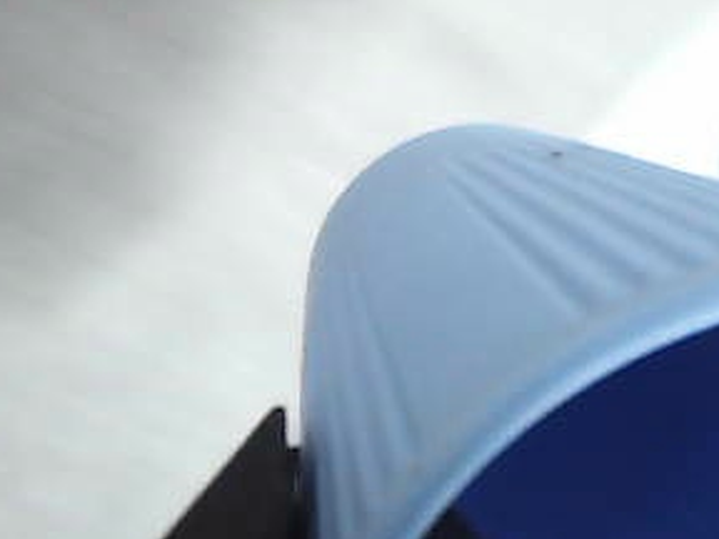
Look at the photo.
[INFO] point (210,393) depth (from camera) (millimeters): 256
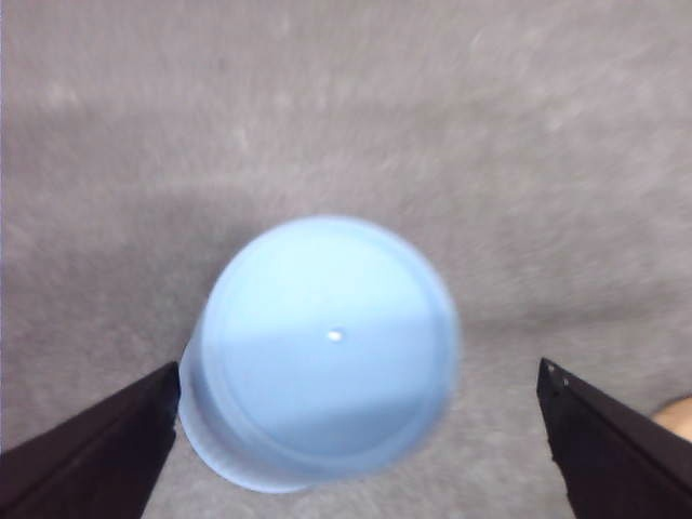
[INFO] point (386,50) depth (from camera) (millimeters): 281
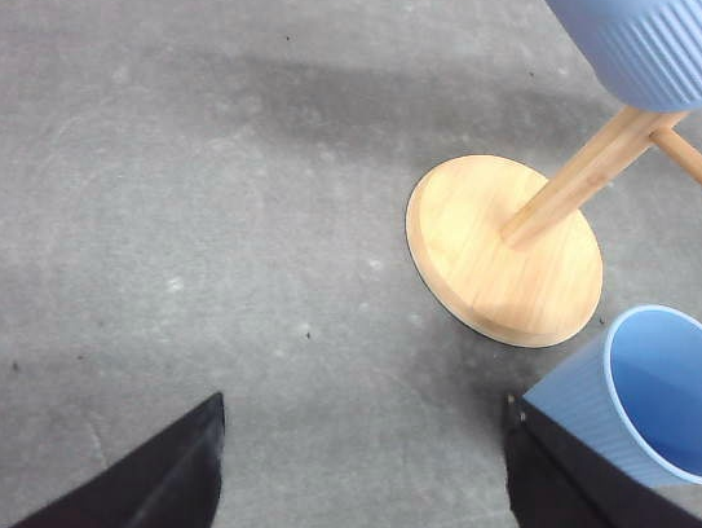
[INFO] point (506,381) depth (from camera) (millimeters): 370
